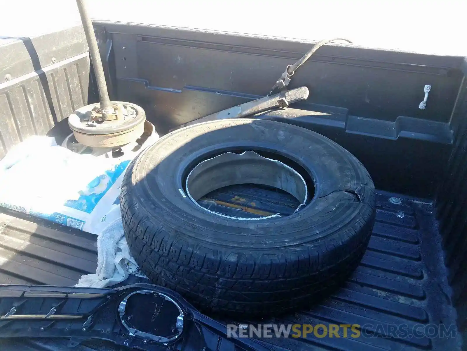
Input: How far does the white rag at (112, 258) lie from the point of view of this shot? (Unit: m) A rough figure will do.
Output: The white rag at (112, 258) is at a depth of 1.59 metres.
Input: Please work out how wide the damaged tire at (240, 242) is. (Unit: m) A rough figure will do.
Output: The breadth of the damaged tire at (240, 242) is about 0.73 metres.
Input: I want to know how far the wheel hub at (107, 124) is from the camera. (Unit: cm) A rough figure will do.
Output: The depth of the wheel hub at (107, 124) is 201 centimetres.
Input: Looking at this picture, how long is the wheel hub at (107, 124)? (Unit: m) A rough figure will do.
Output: The estimated length of the wheel hub at (107, 124) is 0.30 metres.
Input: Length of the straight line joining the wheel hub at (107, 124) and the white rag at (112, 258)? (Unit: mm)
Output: The direct distance between the wheel hub at (107, 124) and the white rag at (112, 258) works out to 649 millimetres.
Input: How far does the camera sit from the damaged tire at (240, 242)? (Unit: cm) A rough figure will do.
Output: In this image, the depth of the damaged tire at (240, 242) is roughly 138 centimetres.
